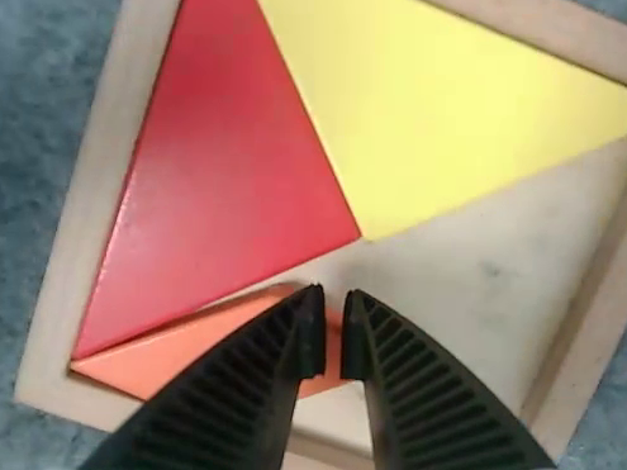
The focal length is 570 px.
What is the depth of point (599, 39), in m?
0.116
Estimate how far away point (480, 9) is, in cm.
11.4
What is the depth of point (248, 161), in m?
0.119
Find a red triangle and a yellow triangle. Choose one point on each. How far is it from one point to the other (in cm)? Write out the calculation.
Red triangle: at (234, 200), depth ≈ 12.1 cm
Yellow triangle: at (435, 109), depth ≈ 11.8 cm
Gap in the image plane ≈ 4.6 cm
Depth gap = 12.1 − 11.8 = 0.3 cm
Total distance = √(gap in the image plane² + depth gap²) = √(4.6² + 0.3²) = 4.6 cm
